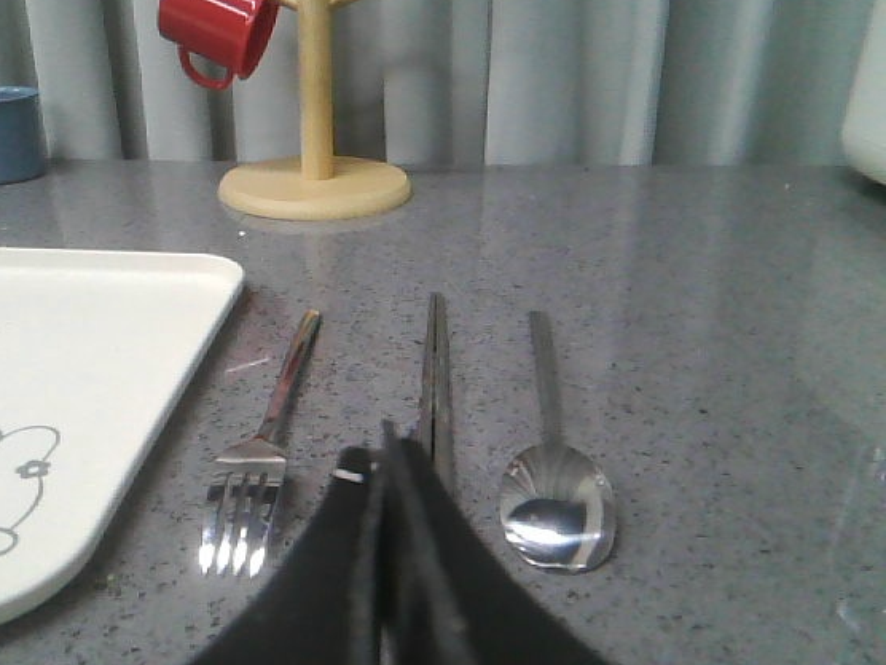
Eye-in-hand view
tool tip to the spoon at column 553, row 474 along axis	0.13 metres
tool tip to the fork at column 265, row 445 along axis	0.14 metres
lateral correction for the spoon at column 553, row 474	right
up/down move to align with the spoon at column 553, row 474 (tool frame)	down: 0.08 metres
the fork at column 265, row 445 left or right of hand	left
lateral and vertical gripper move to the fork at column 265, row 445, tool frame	left: 0.04 metres and down: 0.08 metres
